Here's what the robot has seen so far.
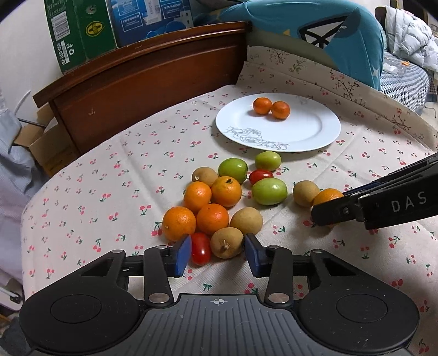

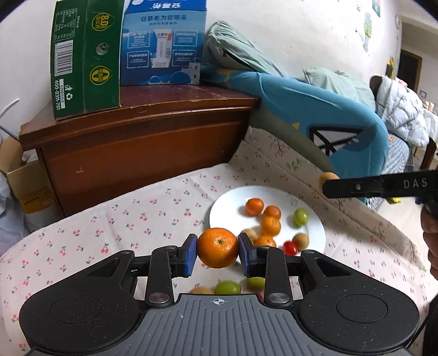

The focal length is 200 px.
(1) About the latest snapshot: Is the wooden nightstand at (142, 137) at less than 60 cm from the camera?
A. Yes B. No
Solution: A. Yes
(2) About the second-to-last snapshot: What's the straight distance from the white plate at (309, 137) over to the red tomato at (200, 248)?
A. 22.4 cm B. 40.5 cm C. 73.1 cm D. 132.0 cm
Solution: A. 22.4 cm
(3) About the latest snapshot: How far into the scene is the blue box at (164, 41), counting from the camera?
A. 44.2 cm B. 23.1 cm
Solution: A. 44.2 cm
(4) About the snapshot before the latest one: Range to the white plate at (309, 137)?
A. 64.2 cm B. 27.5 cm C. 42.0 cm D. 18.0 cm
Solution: B. 27.5 cm
